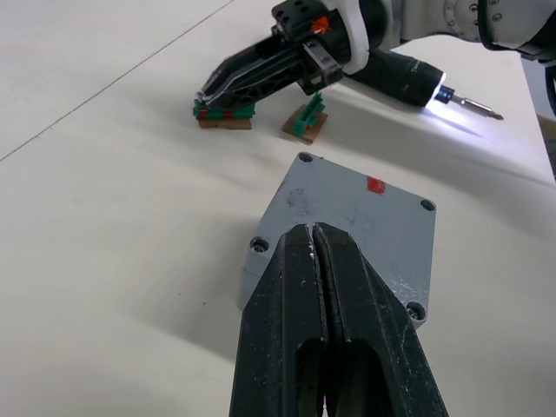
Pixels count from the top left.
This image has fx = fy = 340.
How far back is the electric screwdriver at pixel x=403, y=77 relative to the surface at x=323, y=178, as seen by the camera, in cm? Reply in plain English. Seen from the camera, the electric screwdriver at pixel x=403, y=77 lies further off than the surface at x=323, y=178 by about 14.0 cm.
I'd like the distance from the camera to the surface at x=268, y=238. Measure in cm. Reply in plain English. The surface at x=268, y=238 lies at roughly 13.9 cm from the camera.
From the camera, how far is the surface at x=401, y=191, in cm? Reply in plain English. Measured from the camera, the surface at x=401, y=191 is 17.0 cm away.
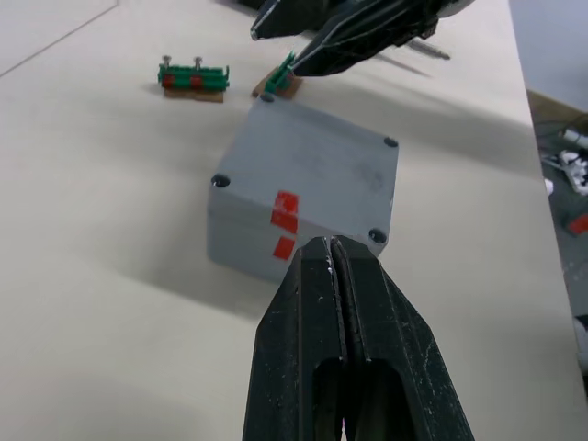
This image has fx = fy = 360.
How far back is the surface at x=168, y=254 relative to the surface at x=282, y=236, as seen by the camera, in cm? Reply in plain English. Seen from the camera, the surface at x=168, y=254 lies further off than the surface at x=282, y=236 by about 2.3 cm.
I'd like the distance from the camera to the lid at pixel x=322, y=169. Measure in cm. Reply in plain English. The lid at pixel x=322, y=169 lies at roughly 15.2 cm from the camera.
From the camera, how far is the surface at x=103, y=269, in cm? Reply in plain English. Measured from the camera, the surface at x=103, y=269 is 15.6 cm away.
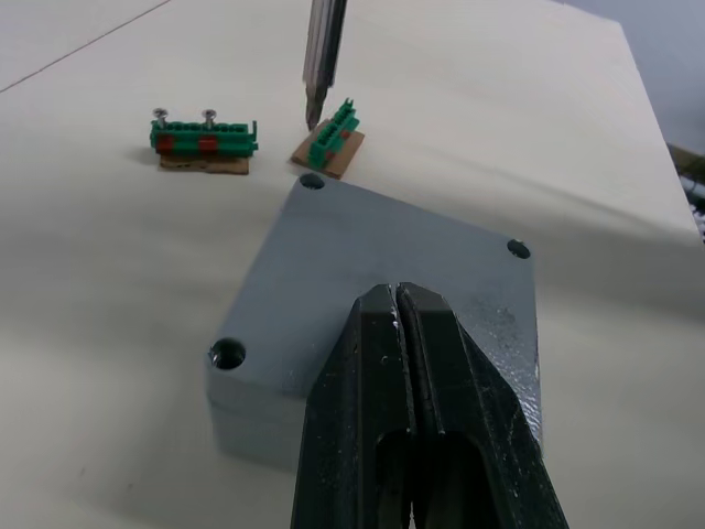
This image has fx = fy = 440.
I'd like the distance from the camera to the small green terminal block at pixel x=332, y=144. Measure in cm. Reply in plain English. The small green terminal block at pixel x=332, y=144 lies at roughly 20.9 cm from the camera.
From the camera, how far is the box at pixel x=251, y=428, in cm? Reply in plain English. Measured from the camera, the box at pixel x=251, y=428 is 10.1 cm away.
